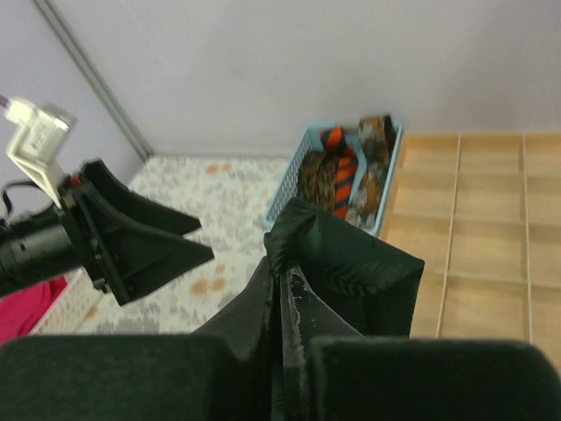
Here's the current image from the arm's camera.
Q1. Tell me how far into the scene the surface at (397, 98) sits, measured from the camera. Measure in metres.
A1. In this image, the depth of the surface at (397, 98) is roughly 0.78m.

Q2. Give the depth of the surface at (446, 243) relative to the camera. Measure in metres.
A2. The distance from the camera to the surface at (446, 243) is 0.68m.

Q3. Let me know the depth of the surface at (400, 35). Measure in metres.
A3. Looking through the camera, the surface at (400, 35) is about 0.68m away.

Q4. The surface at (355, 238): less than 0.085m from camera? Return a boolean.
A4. false

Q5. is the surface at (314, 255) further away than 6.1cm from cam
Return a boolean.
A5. true

